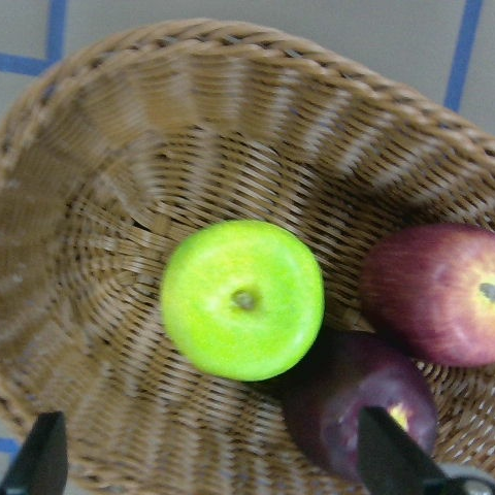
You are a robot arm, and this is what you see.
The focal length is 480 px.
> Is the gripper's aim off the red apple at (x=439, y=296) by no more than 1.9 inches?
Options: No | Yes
No
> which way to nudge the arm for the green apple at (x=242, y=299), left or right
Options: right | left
right
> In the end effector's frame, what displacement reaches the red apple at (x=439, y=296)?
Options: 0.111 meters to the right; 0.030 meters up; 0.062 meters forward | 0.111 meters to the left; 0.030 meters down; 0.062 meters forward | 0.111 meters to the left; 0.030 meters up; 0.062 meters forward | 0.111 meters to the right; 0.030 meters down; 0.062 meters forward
0.111 meters to the right; 0.030 meters up; 0.062 meters forward
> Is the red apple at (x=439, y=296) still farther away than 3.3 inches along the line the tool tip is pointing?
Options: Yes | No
No
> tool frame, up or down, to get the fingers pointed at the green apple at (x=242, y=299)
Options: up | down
up
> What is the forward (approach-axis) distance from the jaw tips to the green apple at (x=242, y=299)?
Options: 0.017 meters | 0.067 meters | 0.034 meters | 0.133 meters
0.067 meters
